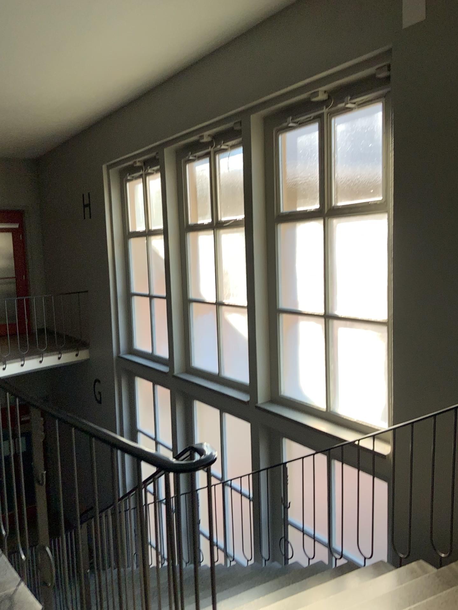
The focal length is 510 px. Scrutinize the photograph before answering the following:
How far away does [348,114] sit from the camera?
3.90 metres

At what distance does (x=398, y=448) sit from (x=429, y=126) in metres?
2.08

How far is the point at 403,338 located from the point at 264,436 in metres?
2.06

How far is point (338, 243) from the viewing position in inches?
164

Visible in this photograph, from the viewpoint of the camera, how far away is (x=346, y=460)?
3.98 m

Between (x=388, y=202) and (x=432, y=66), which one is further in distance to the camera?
(x=388, y=202)

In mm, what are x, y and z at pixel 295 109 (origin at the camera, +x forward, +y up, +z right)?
(4270, 1623, 551)

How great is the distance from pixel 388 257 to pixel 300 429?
1.78 meters

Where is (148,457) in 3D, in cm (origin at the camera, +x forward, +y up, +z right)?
(157, -47, -25)

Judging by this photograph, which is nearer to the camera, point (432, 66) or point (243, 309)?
point (432, 66)

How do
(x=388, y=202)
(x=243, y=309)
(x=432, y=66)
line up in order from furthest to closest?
(x=243, y=309), (x=388, y=202), (x=432, y=66)

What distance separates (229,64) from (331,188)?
1.63 m

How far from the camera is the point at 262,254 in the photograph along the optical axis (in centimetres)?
481

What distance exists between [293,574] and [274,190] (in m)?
3.17

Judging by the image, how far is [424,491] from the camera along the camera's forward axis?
331 centimetres

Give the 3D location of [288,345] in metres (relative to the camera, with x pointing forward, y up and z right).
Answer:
(4.76, -0.40, 0.55)

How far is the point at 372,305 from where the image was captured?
396 cm

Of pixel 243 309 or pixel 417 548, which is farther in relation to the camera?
pixel 243 309

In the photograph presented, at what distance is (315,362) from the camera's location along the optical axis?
4441 millimetres

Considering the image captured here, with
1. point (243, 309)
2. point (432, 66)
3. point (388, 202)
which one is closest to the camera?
point (432, 66)

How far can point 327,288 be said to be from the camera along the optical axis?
4.24 meters

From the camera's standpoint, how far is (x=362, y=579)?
116 inches

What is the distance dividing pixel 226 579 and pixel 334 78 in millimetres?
3789
